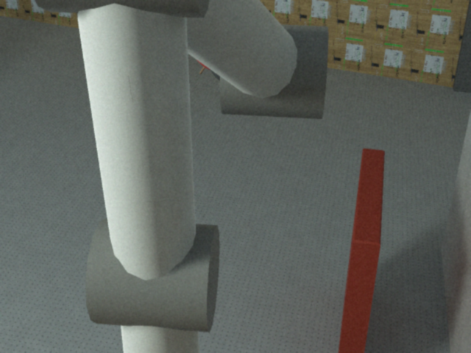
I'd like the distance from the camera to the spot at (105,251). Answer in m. 0.46 m.
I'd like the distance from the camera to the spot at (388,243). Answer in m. 2.22 m.
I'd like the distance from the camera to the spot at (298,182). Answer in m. 2.57 m.
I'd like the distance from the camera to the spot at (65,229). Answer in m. 2.28 m.
